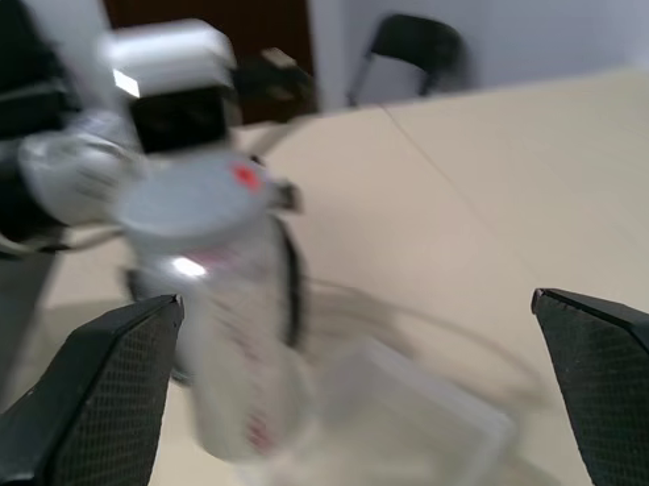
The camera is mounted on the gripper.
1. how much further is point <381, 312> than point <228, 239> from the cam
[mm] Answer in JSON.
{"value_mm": 233}
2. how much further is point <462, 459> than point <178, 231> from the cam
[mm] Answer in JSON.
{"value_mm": 132}
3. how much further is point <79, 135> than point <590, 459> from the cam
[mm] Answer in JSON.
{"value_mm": 207}
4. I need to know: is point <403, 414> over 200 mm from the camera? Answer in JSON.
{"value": true}
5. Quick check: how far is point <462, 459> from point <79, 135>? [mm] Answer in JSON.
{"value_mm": 276}
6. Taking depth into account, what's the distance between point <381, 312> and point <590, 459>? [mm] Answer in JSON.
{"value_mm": 303}
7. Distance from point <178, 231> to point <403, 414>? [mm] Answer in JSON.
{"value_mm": 212}
